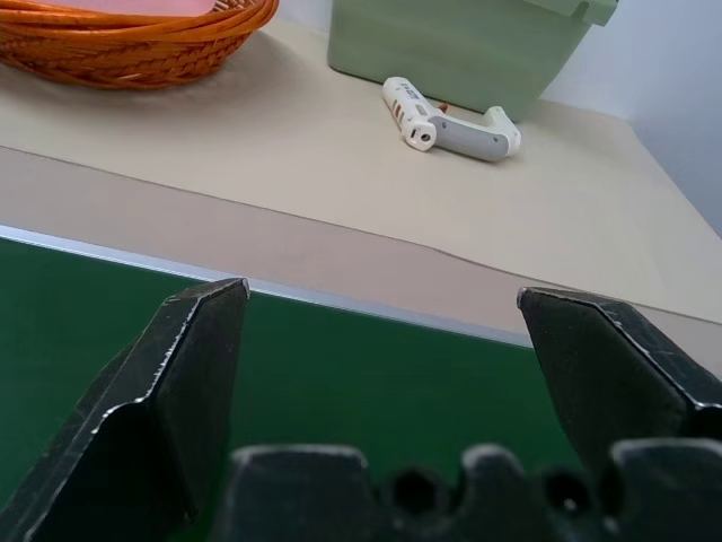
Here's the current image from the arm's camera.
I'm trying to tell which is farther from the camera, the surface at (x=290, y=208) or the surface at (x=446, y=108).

the surface at (x=446, y=108)

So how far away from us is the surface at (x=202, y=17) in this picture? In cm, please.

28.5cm

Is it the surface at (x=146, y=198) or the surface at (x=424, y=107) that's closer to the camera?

the surface at (x=146, y=198)

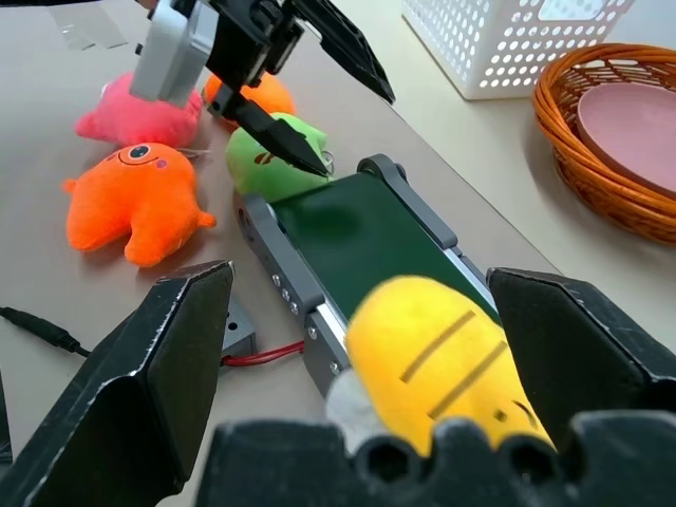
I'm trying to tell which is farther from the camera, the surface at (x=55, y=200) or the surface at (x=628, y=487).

the surface at (x=55, y=200)

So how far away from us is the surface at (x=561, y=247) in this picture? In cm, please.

34.8cm

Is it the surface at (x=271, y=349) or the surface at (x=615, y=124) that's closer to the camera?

the surface at (x=271, y=349)

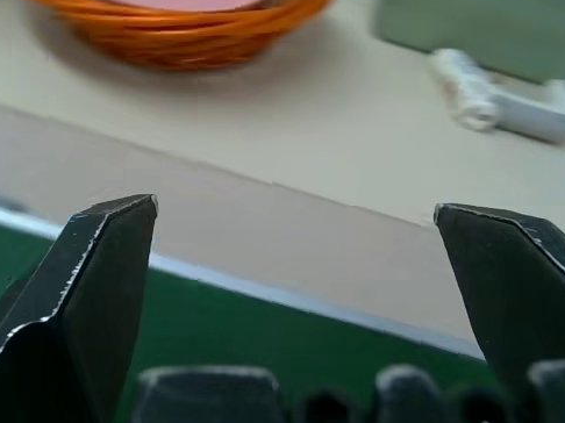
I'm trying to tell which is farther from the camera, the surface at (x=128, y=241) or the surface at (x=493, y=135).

the surface at (x=493, y=135)

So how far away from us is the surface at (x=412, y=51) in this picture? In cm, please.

45.5cm

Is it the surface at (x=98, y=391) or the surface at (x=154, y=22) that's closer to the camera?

the surface at (x=98, y=391)

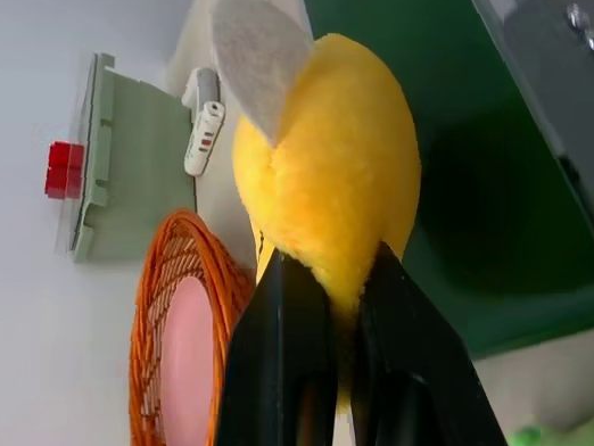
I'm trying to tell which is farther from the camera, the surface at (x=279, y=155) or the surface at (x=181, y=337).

the surface at (x=181, y=337)

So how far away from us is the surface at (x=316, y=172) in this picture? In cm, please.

7.1cm

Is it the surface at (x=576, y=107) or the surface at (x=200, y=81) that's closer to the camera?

the surface at (x=576, y=107)

